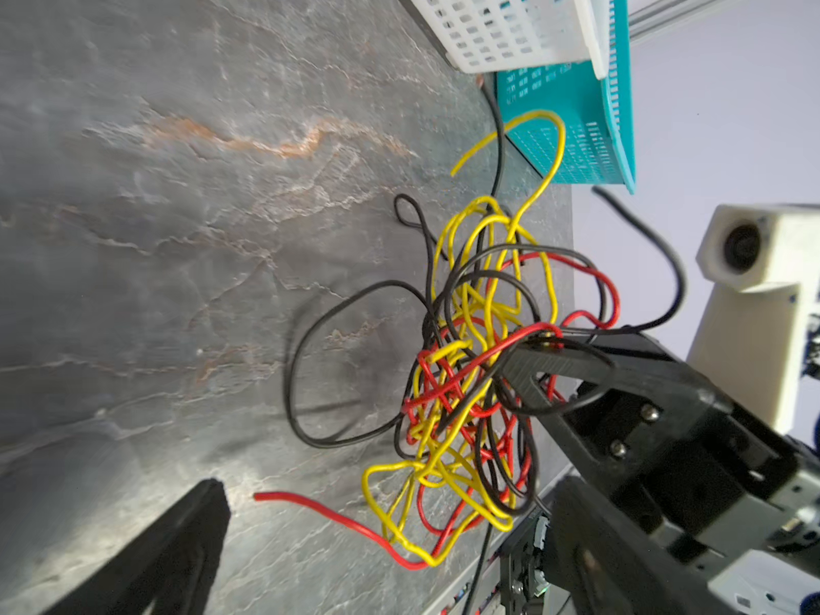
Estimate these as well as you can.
- If this photo were mirrored left to right, would the part of the teal basket at [562, 88] end up on the right half?
- No
- To hold on to the part of the teal basket at [562, 88] with a single half-width crop, which side should I cut away, left or right?
- Left
